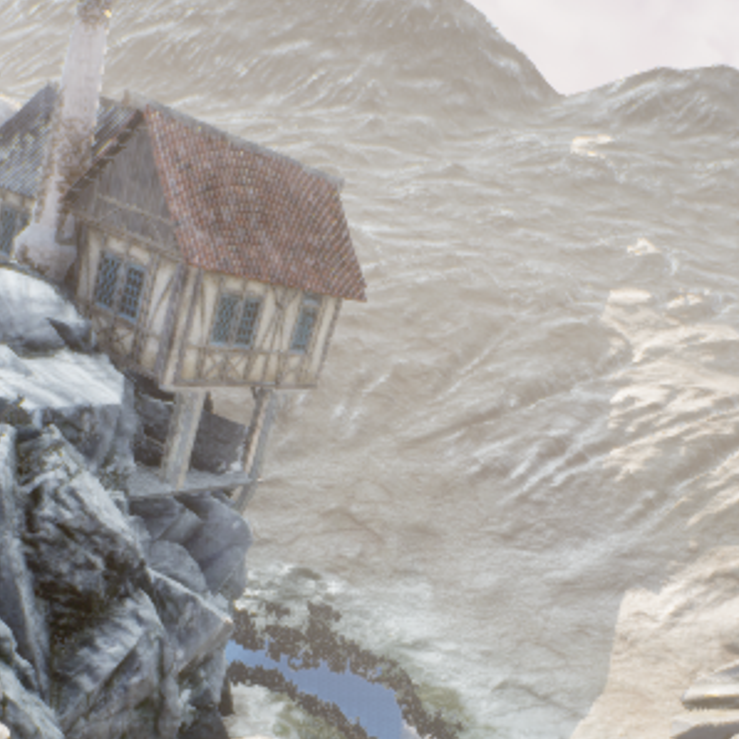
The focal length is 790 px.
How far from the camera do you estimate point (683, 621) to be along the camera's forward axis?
108 ft

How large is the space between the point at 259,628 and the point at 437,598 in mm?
8616

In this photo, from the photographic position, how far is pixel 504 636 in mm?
31554

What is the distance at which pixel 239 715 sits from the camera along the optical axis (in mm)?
22167

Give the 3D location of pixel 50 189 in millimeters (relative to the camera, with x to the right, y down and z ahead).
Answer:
(-7875, -4233, 21290)

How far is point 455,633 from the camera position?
1234 inches

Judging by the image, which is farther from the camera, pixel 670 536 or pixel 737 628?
pixel 670 536

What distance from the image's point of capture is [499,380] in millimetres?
50973

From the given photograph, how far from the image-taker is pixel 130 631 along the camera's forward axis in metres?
14.3

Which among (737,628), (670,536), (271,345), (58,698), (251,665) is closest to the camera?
(58,698)

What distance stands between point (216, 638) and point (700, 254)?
72329 mm

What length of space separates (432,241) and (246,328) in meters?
51.1

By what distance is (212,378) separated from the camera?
69.6ft

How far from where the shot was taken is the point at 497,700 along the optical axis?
89.6 ft

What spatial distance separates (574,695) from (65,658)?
837 inches

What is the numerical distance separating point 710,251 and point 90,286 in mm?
73326

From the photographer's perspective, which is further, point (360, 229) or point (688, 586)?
point (360, 229)

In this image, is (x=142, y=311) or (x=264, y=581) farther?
(x=264, y=581)

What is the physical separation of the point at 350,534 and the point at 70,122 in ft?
70.8

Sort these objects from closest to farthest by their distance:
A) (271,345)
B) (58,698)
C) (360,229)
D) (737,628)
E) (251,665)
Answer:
1. (58,698)
2. (271,345)
3. (251,665)
4. (737,628)
5. (360,229)

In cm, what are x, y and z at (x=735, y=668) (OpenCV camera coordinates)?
(1459, 1186, 2937)

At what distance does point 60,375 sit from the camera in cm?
1730

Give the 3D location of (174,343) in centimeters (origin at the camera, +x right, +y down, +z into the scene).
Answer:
(-467, -47, 1984)
